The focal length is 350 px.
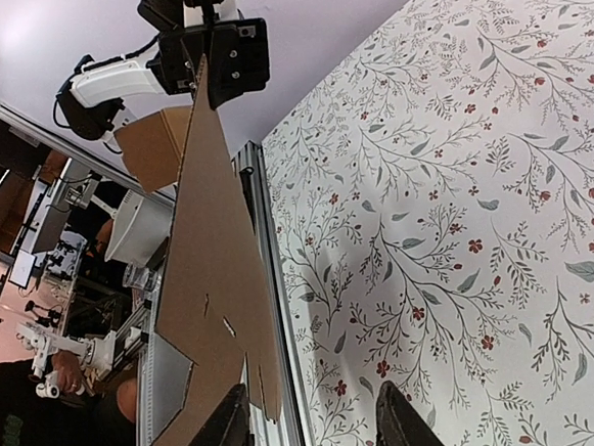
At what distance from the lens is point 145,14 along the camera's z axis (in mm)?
322

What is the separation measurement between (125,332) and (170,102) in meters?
0.739

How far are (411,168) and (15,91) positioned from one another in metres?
0.968

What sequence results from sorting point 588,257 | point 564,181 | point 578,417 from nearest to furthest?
point 578,417 → point 588,257 → point 564,181

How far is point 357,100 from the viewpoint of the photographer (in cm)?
62.0

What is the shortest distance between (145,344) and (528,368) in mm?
924

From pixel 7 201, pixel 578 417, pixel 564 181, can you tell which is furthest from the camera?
pixel 7 201

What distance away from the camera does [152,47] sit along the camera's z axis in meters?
0.402

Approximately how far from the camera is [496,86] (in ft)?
1.287

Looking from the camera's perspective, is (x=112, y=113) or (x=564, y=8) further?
(x=112, y=113)

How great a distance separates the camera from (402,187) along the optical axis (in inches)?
17.86

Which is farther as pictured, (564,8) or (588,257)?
(564,8)

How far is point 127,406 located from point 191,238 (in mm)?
974

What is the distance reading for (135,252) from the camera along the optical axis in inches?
41.70

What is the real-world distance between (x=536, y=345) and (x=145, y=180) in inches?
15.75

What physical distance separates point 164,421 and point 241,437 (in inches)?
29.42

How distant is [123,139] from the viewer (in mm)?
284

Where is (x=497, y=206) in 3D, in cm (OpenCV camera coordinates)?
(21.7, -1.8, 33.6)

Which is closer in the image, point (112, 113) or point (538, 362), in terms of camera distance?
point (538, 362)

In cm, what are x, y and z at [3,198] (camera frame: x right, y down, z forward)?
(-433.5, -33.8, 388.6)

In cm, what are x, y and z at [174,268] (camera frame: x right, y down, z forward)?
(-5.2, 1.9, 14.2)

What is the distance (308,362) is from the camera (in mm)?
445

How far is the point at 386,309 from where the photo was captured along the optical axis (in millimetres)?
391
